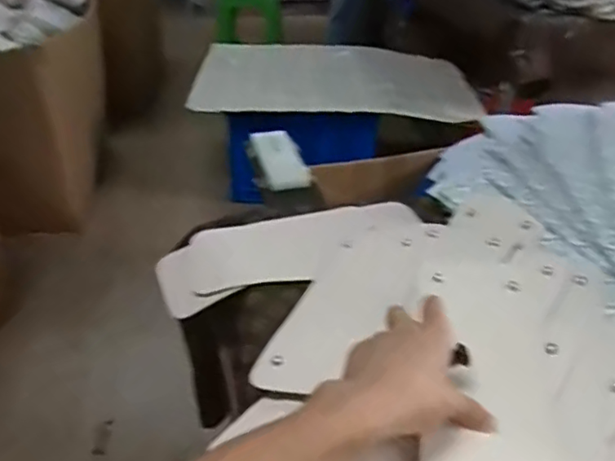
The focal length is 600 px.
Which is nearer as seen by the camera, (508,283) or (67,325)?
(508,283)

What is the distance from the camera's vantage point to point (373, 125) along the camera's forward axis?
222.2cm

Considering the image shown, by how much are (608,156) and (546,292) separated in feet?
0.748

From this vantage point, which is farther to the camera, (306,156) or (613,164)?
(306,156)

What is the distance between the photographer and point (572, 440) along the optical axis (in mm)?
503

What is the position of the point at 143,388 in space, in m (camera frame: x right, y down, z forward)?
(-0.469, 0.453, 1.709)

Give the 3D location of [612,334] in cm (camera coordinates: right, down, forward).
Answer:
(28.6, 9.7, 55.8)

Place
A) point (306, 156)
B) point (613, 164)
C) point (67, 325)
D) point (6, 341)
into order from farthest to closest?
point (306, 156), point (67, 325), point (6, 341), point (613, 164)

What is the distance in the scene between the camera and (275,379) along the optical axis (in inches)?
22.11

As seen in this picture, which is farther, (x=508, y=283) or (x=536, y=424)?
(x=508, y=283)

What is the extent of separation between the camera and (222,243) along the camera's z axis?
764 millimetres

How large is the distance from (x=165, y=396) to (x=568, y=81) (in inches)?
63.28

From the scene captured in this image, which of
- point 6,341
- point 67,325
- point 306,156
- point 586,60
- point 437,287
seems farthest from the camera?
point 306,156

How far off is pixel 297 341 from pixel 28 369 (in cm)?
116.0

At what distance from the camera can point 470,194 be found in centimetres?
78.9

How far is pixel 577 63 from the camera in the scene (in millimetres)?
1898

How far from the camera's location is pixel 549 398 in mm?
537

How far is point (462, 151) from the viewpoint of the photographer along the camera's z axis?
0.849 meters

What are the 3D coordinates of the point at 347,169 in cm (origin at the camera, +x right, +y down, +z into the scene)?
(10.8, -16.6, 162.7)

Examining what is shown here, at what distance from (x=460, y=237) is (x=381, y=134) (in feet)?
5.059

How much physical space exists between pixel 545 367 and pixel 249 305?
1.079 feet

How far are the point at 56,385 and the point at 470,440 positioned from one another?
1.352 metres

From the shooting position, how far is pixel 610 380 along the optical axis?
53.4 centimetres
